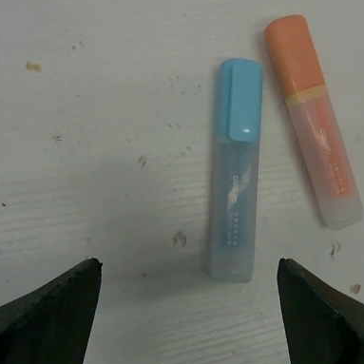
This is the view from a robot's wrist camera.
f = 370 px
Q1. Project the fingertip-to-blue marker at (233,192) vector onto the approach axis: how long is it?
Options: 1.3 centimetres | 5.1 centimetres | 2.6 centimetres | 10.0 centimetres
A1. 5.1 centimetres

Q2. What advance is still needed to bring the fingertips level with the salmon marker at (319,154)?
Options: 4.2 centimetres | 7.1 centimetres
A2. 7.1 centimetres

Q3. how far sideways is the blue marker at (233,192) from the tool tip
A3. 1.8 centimetres to the right

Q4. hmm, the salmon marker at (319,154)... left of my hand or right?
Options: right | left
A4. right

